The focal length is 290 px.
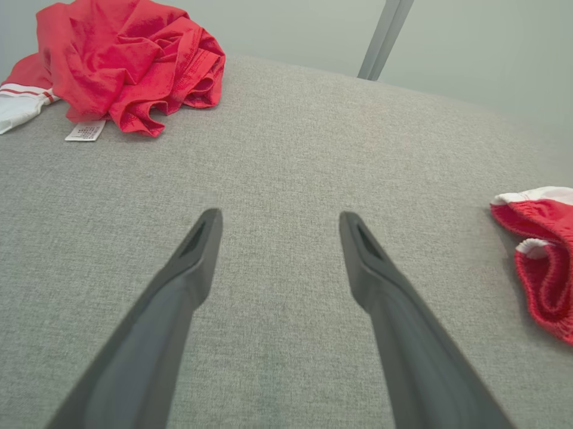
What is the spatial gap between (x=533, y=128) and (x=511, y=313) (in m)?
0.375

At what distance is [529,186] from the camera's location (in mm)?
318

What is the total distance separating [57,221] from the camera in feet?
0.602

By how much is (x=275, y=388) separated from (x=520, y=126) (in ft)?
1.679

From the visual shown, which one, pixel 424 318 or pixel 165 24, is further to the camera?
pixel 165 24

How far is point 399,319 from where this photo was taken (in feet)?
0.229

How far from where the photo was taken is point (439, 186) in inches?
11.18

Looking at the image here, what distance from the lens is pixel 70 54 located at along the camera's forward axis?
8.29 inches

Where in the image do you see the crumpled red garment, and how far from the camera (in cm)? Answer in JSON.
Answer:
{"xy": [125, 59], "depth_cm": 26.0}

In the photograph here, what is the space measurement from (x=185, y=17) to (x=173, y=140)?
16.7 centimetres

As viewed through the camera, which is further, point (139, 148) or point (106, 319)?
point (139, 148)

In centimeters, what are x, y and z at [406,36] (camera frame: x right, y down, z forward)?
(27.8, -41.5, 67.3)

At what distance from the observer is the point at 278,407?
15.8 centimetres

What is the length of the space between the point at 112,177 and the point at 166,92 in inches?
3.76

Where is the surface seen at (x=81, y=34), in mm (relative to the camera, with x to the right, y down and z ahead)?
(-189, -168, 246)

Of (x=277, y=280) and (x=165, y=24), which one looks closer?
(x=277, y=280)

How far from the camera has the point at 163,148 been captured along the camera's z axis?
0.241 meters

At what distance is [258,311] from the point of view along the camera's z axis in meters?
0.181
